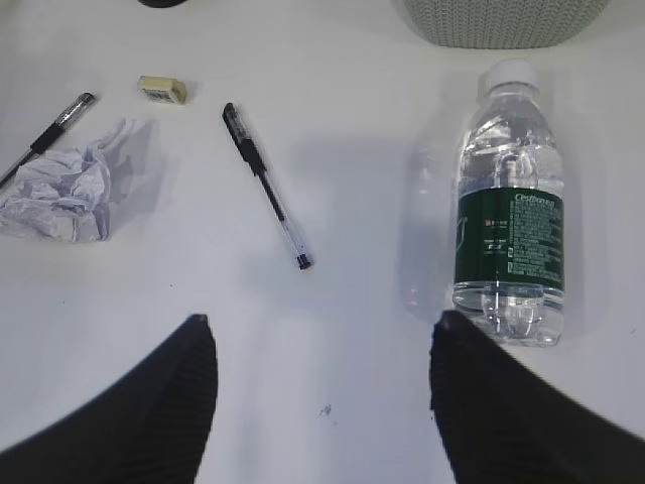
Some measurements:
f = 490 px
Would you agree or disagree with calling it a mistake to say the pen at (247, 148) is left of the gripper from the camera's view?
Answer: Disagree
If the photo were flipped vertically, which side would the basket at (471, 24) be on, left or right?
Answer: Right
